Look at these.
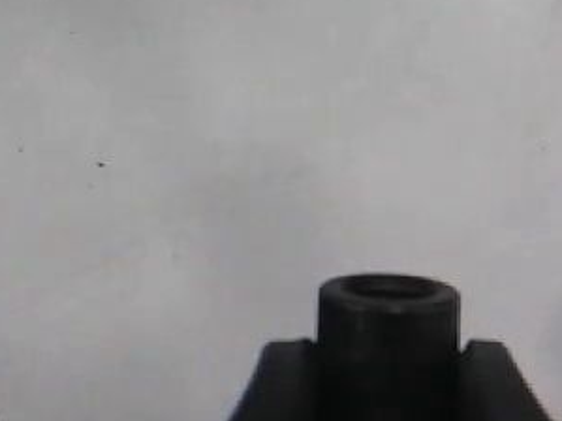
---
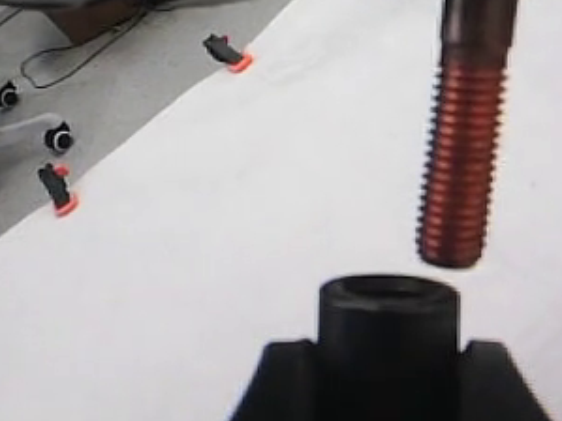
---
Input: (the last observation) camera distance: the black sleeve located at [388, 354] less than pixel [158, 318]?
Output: yes
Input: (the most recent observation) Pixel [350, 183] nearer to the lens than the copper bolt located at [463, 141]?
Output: no
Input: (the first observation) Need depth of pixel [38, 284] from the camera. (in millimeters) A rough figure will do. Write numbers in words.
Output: two hundred ninety-seven millimetres
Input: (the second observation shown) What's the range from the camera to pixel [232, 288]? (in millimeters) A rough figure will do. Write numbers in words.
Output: five hundred eighty-four millimetres
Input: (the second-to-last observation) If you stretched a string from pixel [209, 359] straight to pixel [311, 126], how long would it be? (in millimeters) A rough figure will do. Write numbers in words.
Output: seventy-nine millimetres
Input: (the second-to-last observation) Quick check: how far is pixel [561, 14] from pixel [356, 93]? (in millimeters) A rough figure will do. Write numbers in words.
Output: seventy-two millimetres
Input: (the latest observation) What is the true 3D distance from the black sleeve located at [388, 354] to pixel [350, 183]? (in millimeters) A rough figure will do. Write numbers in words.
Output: four hundred eighty-five millimetres
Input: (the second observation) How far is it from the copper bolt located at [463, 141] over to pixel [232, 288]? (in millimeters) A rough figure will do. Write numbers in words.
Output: four hundred seventy-five millimetres
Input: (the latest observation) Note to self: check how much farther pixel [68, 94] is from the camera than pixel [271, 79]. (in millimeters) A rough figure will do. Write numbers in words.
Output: one thousand nine hundred four millimetres
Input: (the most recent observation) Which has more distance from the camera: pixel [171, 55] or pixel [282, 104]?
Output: pixel [171, 55]
